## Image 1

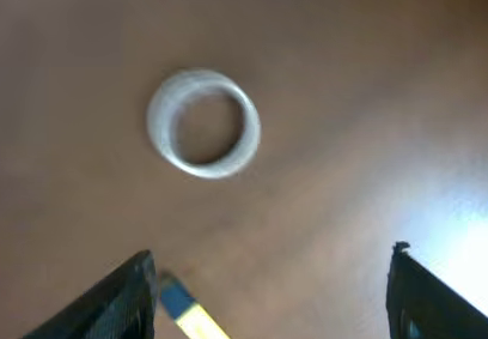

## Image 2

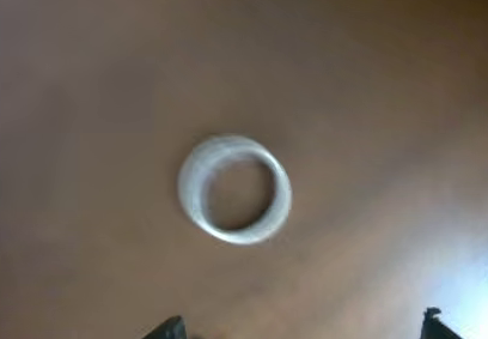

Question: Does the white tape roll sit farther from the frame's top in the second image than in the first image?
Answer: yes

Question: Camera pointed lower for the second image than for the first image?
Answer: no

